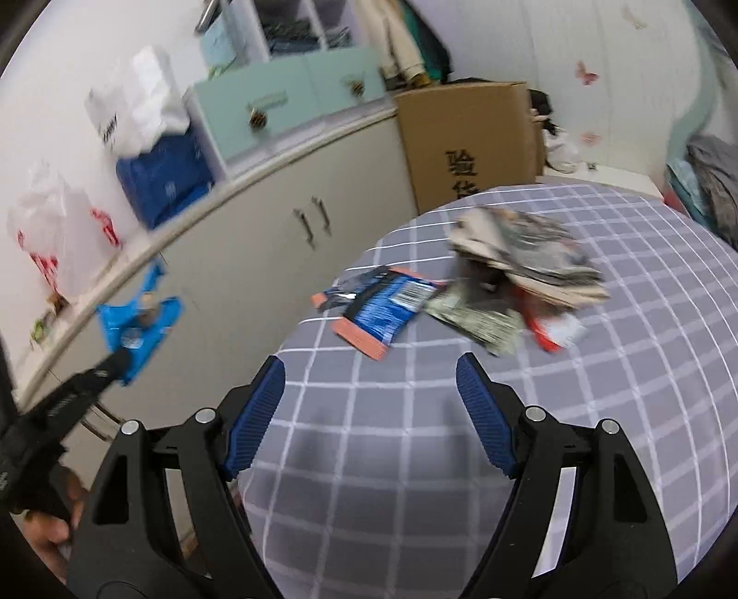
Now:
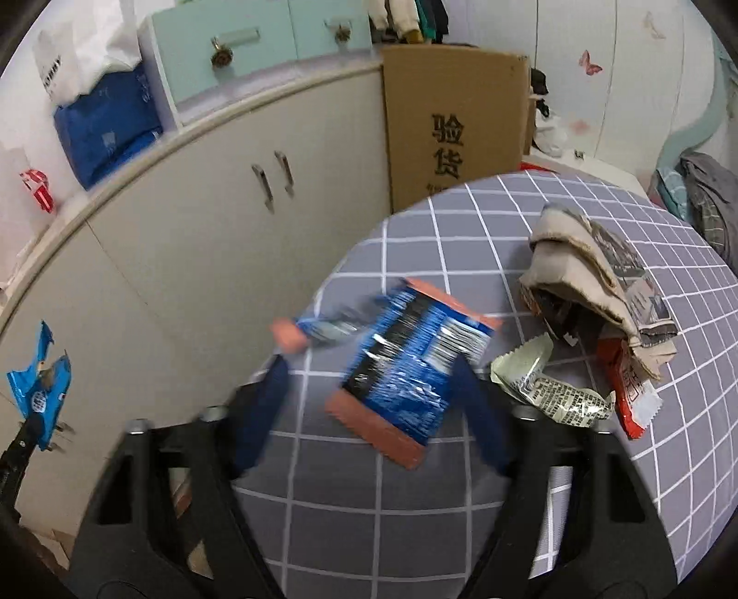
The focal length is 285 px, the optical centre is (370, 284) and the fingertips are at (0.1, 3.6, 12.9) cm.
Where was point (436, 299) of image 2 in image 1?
[402, 272]
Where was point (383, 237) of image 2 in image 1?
[379, 246]
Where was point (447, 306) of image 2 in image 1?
[409, 275]
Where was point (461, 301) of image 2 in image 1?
[421, 274]
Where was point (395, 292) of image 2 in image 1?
[378, 271]
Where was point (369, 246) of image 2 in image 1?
[369, 252]
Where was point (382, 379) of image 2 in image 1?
[363, 309]
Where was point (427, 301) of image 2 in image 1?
[397, 273]
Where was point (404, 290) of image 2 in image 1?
[384, 270]
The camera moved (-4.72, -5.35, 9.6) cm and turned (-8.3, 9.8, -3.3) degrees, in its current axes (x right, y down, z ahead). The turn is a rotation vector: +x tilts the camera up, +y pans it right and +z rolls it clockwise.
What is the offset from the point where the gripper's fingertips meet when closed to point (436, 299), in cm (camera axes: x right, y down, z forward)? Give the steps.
Match in image 1: (402, 272)
Lens distortion: small
Without the rotation = (402, 272) rotated by (8.3, -9.8, 3.3) degrees = (355, 231)
Shift in x = 355 - 436 = -81 px
Pixels from centre = 355 - 370 = -15 px
Depth = (focal length * move right - pixels from centre * move ahead) / shift = (285 * (-4.72) - (-15) * 9.6) / (-81) = (-1345.2 - (-144)) / (-81) = -1201.2 / (-81) = 14.8 cm
Right of the camera = (x - centre x) * depth / focal length = (436 - 370) * 14.8 / 285 = 3.4 cm
Down from the camera = (y - centre y) * depth / focal length = (299 - 284) * 14.8 / 285 = 0.8 cm
From the fingertips = (right, down, depth) - fingertips = (3.4, 0.8, 14.8) - (0.1, 3.6, 12.9) = (3.3, -2.8, 1.9) cm
Would closing now pinch that exact spot? no
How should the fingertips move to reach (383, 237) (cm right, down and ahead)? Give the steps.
Match in image 1: (379, 246)
Lens distortion: small
Without the rotation = (379, 246) rotated by (8.3, -9.8, 3.3) degrees = (333, 201)
Shift in x = 333 - 383 = -50 px
Pixels from centre = 333 - 370 = -37 px
Depth = (focal length * move right - pixels from centre * move ahead) / shift = (285 * (-4.72) - (-37) * 9.6) / (-50) = (-1345.2 - (-355.2)) / (-50) = -990 / (-50) = 19.8 cm
Right of the camera = (x - centre x) * depth / focal length = (383 - 370) * 19.8 / 285 = 0.9 cm
Down from the camera = (y - centre y) * depth / focal length = (237 - 284) * 19.8 / 285 = -3.3 cm
From the fingertips = (right, down, depth) - fingertips = (0.9, -3.3, 19.8) - (0.1, 3.6, 12.9) = (0.8, -6.9, 6.9) cm
Would closing now pinch that exact spot? no
